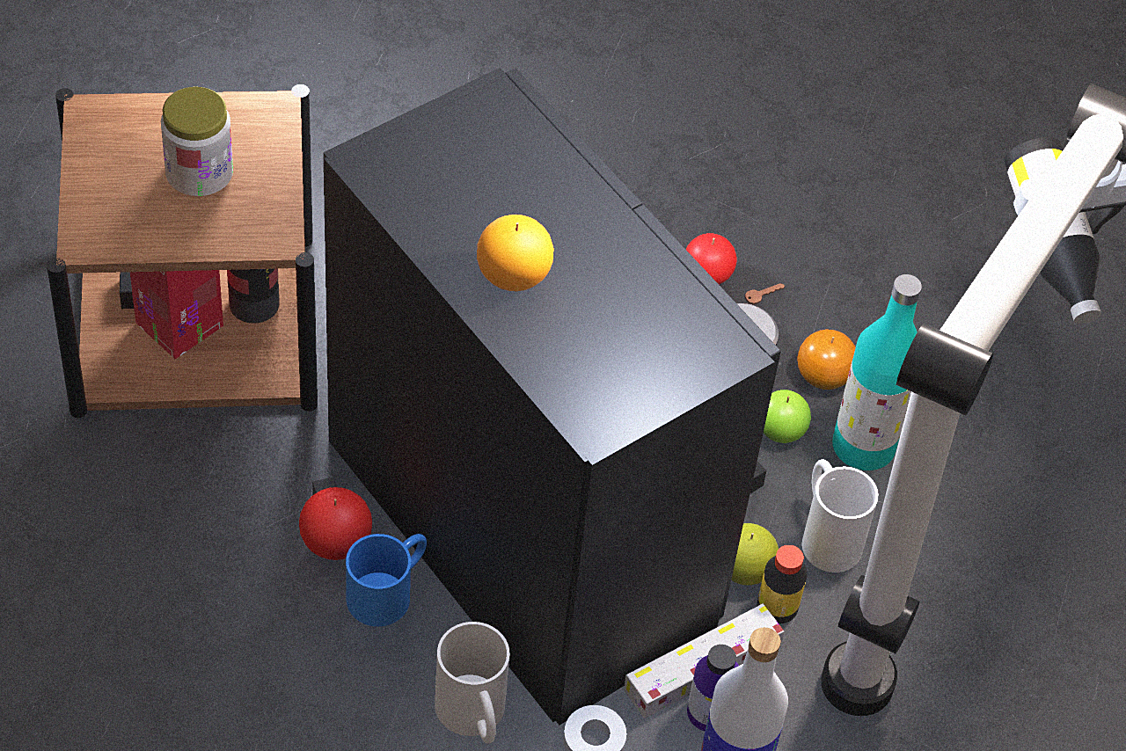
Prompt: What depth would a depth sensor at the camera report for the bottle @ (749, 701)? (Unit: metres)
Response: Its depth is about 2.54 m.

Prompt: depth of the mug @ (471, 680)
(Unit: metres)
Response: 2.78 m from the camera.

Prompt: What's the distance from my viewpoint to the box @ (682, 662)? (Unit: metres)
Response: About 2.77 m.

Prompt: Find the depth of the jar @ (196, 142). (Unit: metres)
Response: Looks like 2.75 m.

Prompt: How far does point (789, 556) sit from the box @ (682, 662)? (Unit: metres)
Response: roughly 0.17 m

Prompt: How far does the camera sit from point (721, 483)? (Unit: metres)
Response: I'd say 2.57 m.

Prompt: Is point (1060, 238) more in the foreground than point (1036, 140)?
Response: Yes

